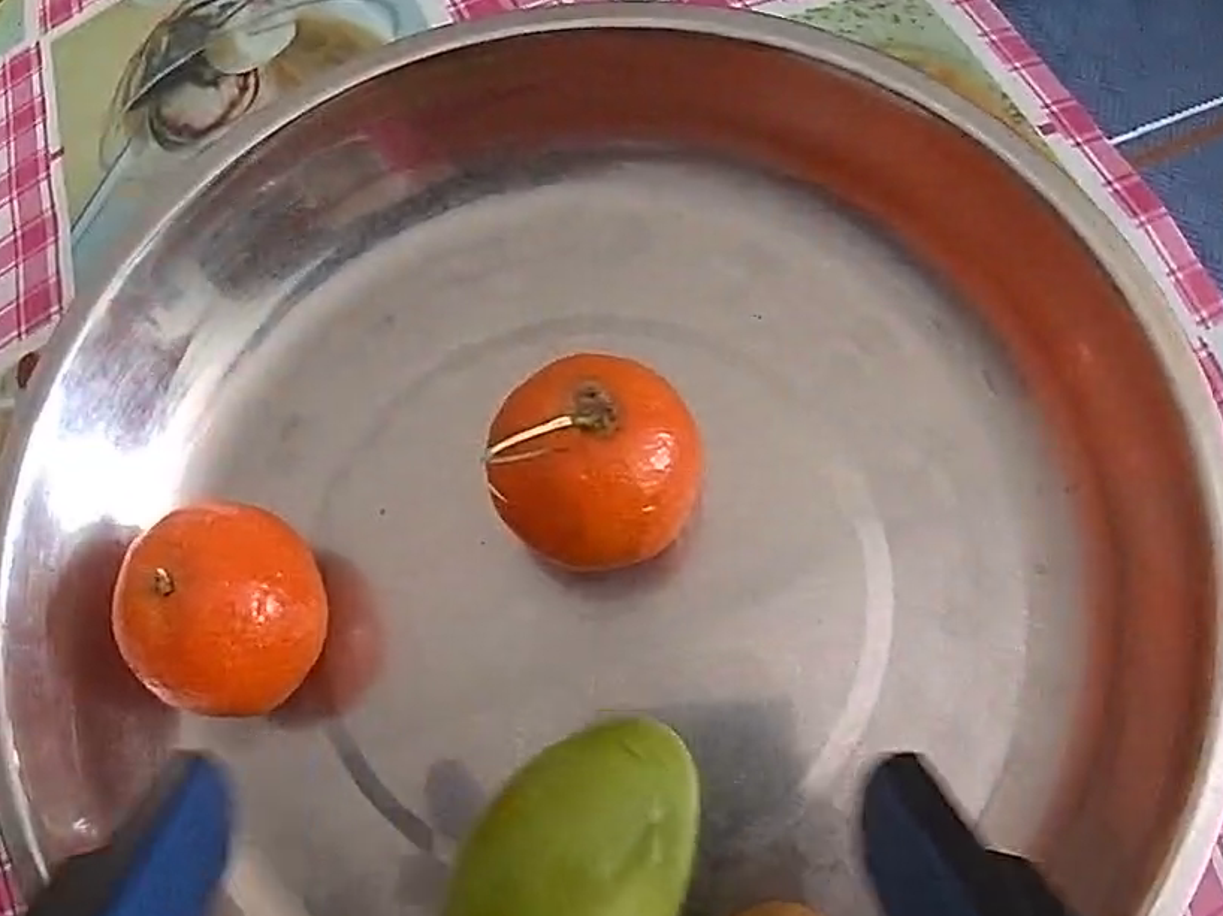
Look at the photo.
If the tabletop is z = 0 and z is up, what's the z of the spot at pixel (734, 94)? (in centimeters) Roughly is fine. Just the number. 2
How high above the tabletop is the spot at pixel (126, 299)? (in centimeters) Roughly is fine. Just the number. 3
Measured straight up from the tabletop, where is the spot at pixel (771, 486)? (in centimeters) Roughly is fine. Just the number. 0
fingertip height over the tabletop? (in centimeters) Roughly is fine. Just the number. 3
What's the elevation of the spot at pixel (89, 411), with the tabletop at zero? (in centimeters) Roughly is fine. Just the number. 2
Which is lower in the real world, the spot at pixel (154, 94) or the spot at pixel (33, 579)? spot at pixel (154, 94)
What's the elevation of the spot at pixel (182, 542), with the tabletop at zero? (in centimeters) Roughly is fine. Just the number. 3
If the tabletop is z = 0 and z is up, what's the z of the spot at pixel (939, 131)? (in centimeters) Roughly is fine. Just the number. 3
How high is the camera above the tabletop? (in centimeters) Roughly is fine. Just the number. 17
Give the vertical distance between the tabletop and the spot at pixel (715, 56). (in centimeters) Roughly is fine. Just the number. 3
